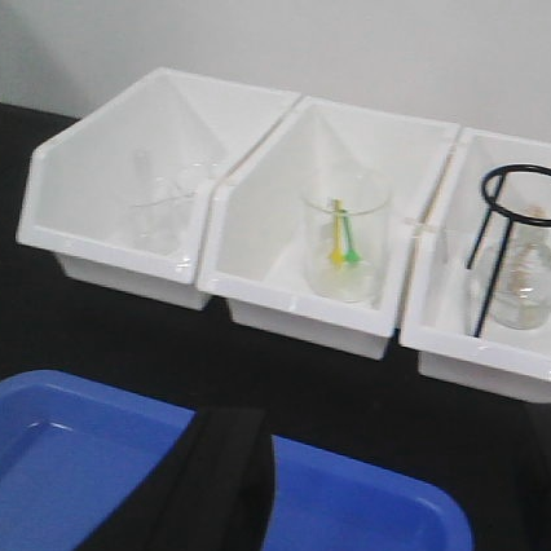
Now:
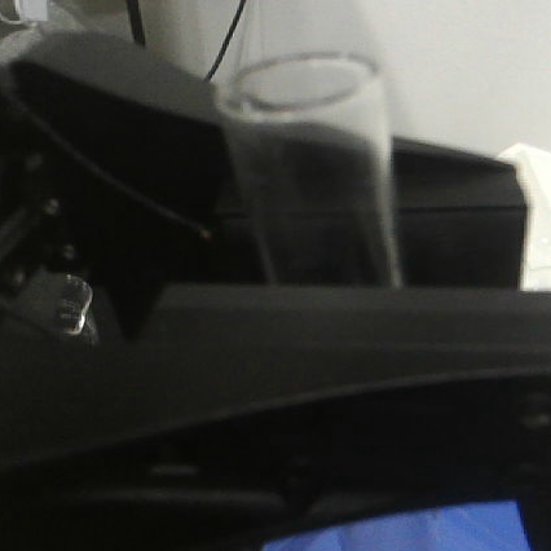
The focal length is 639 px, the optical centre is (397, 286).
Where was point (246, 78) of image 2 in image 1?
out of view
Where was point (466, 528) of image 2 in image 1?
[132, 464]
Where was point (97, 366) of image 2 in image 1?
out of view
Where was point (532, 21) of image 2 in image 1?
out of view
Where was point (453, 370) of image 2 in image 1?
moved
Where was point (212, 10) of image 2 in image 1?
out of view
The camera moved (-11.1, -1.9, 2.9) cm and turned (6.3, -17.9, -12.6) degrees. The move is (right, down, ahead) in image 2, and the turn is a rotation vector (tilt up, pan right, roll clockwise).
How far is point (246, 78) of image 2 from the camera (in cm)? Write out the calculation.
Same point in image 1: out of view, so can't triangulate
Depth ≈ 8.7 cm
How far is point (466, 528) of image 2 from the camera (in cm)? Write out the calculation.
Same point in image 1: (132, 464)
Lens distortion: small
Without the rotation = (132, 464) rotated by (-6.3, 17.9, 12.6) degrees = (302, 485)
Shift in x = 302 - 466 = -164 px
Pixels from centre = 302 - 397 = -95 px
Depth = (focal length × move right - pixels from centre × move ahead) / shift = (639 × (-11.1) - (-95) × 2.9) / (-164) = (-7092.9 - (-275.5)) / (-164) = -6817.4 / (-164) = 41.6 cm
